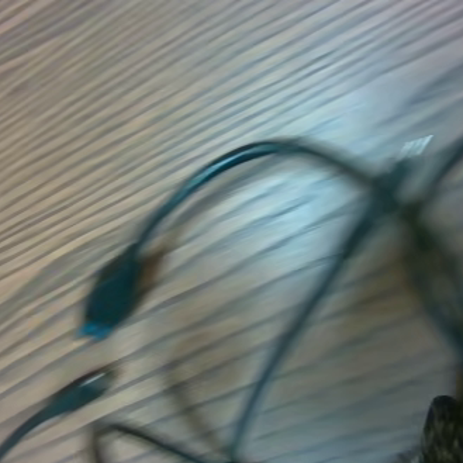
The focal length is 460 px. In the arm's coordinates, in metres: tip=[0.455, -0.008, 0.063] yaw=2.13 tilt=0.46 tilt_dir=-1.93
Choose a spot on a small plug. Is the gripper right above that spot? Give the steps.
Small plug: at (113, 297)
Spot straight below the gripper: (262, 337)
Gap right in the image ~ -0.059 m
Gap up in the image ~ 0.011 m
Image right, in the arm's axes = (cos(yaw), sin(yaw)) = (cos(2.13), sin(2.13)) = (-0.531, 0.848)
Image up, in the arm's axes = (-sin(yaw), cos(yaw)) = (-0.848, -0.531)
Move = gap right * image right + gap up * image up = -0.059 * (-0.531, 0.848) + 0.011 * (-0.848, -0.531) = (0.022, -0.056) m
Target = tip + move = (0.455, -0.008) + (0.022, -0.056) = (0.477, -0.064) m
Length of the move = sqrt(0.022**2 + (-0.056)**2) = 0.060 m
Lined up (within 0.02 m)? 0.060 >= 0.02, so no
